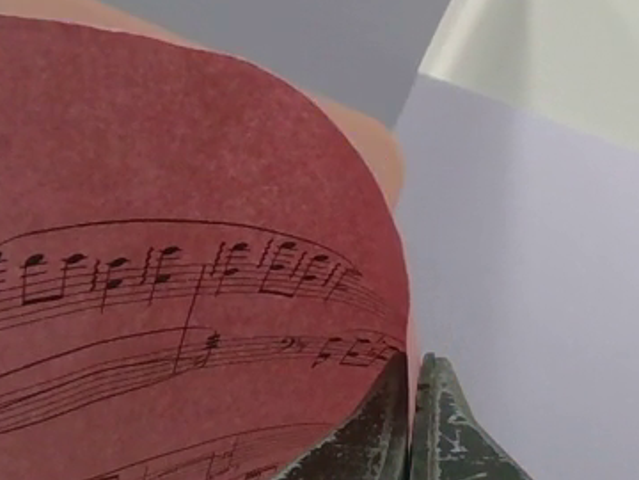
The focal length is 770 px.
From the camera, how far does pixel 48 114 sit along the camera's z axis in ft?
0.55

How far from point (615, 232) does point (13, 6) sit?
78.2cm

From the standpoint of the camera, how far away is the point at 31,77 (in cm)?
16.6

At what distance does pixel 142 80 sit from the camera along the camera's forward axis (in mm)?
165

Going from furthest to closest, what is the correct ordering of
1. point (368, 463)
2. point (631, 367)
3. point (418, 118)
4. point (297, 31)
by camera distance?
1. point (418, 118)
2. point (297, 31)
3. point (631, 367)
4. point (368, 463)

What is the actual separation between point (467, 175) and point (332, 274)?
3.019ft

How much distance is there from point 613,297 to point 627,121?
0.24m

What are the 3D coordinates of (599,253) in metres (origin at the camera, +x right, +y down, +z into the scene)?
(0.358, 0.016, 0.939)

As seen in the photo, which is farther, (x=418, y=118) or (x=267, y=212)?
(x=418, y=118)

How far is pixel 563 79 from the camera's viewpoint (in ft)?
3.42

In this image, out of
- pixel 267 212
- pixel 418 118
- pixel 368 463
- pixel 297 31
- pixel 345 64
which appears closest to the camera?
pixel 368 463

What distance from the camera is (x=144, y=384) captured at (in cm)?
18.5

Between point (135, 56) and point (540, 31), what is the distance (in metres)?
1.02

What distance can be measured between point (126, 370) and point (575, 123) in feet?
3.08

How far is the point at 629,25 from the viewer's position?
1.01m

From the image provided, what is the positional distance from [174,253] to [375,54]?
931 millimetres

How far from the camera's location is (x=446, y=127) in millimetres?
1097

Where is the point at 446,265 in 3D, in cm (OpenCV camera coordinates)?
(17.5, 3.5, 103.5)

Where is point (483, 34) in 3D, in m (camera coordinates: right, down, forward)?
(0.244, -0.302, 1.121)

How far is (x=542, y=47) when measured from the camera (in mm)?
1073

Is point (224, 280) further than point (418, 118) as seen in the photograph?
No

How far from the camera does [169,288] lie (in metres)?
0.18

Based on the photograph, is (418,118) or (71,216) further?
(418,118)
